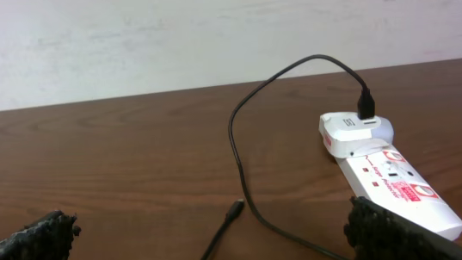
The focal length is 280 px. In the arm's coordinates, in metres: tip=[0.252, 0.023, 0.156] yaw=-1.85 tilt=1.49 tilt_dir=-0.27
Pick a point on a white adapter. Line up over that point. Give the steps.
White adapter: at (385, 181)
Spot straight below the gripper: below the picture
Offset right in the picture: about 0.169 m
Offset up in the picture: about 0.155 m
Picture right, in the arm's axes = (cos(yaw), sin(yaw)) = (cos(-1.85), sin(-1.85)) = (-0.276, -0.961)
Picture up, in the arm's axes = (-sin(yaw), cos(yaw)) = (0.961, -0.276)
Move = offset right * picture right + offset up * picture up = 0.169 * (-0.276, -0.961) + 0.155 * (0.961, -0.276) = (0.102, -0.205) m
Target = tip + move = (0.252, 0.023) + (0.102, -0.205) = (0.354, -0.182) m
Distance to move = sqrt(0.102^2 + (-0.205)^2) = 0.229 m
Lined up before the move (within 0.02 m)? 0.229 >= 0.02, so no
